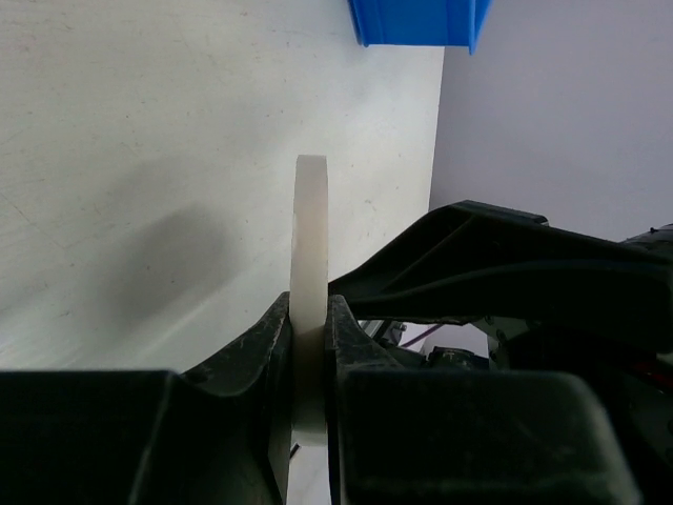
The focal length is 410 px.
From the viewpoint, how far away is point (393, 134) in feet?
1.397

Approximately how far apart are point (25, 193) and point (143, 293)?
66 mm

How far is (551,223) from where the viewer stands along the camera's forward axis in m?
0.630

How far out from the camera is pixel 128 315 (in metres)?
0.181

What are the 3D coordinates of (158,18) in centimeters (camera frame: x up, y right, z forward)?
(9.4, -6.7, 16.1)

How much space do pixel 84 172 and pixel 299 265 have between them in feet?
0.298

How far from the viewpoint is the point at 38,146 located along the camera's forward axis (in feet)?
0.438

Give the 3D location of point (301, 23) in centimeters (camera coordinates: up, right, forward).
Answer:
(13.9, -1.6, 24.4)

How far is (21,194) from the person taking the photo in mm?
132

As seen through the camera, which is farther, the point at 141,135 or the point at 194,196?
the point at 194,196

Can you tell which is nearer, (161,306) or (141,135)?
(141,135)

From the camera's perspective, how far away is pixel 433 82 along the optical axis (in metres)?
0.515

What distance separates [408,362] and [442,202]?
0.309m

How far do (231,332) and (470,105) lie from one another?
517mm

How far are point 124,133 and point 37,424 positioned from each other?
0.153 metres

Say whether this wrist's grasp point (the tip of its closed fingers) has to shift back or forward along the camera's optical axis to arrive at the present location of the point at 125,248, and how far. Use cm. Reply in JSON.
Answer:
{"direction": "forward", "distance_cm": 2.2}

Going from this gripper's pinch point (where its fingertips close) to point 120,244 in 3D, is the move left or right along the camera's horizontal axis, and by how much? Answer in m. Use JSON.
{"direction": "left", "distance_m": 0.080}

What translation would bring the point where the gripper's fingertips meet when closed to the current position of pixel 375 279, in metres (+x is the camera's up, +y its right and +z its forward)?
(0.008, 0.024, 0.013)

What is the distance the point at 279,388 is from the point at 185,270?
14.4cm

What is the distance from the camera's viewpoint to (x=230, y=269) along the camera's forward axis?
0.237 meters

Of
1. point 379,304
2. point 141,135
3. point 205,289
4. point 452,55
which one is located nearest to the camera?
point 379,304

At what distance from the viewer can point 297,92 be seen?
0.842 ft

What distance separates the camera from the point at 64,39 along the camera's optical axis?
0.134 metres

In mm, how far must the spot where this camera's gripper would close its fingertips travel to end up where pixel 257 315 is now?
131

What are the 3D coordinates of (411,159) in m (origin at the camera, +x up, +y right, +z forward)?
(0.117, 0.100, 0.497)

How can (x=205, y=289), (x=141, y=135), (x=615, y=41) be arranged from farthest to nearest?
(x=615, y=41) > (x=205, y=289) > (x=141, y=135)

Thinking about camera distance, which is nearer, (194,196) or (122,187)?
(122,187)
